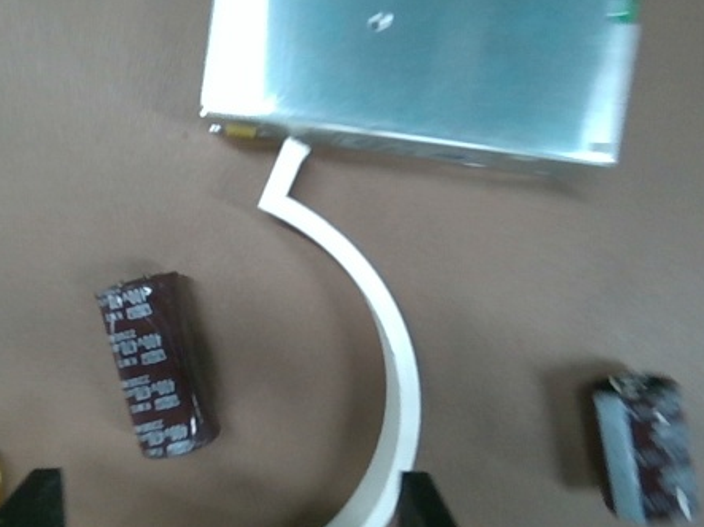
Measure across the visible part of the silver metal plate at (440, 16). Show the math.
True span ≈ 13.1 cm
Edges: (214, 1), (637, 32)
Apparent span = √((637 - 214)² + (32 - 1)²) = 424 px
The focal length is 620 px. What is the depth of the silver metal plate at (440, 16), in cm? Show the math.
Distance = focal length × true span / apparent span = 620 × 13.1 / 424 = 19.2 cm
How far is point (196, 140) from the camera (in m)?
0.23
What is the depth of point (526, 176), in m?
0.23
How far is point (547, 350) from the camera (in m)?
0.24
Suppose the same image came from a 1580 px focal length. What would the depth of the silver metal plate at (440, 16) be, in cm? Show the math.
Distance = focal length × true span / apparent span = 1580 × 13.1 / 424 = 48.8 cm
